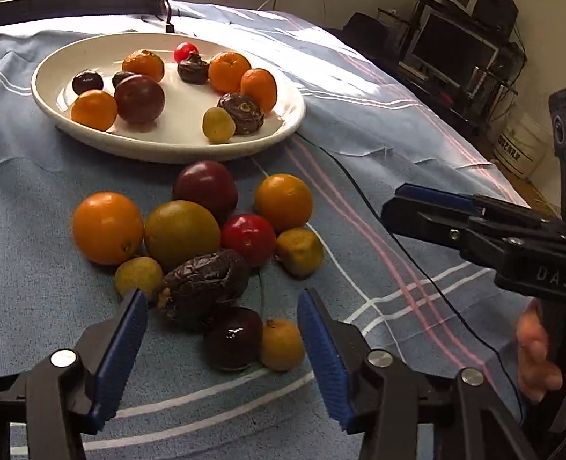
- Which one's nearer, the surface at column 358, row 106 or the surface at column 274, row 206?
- the surface at column 274, row 206
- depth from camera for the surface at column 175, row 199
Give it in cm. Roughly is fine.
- 18cm
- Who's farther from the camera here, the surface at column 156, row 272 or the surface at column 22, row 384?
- the surface at column 156, row 272
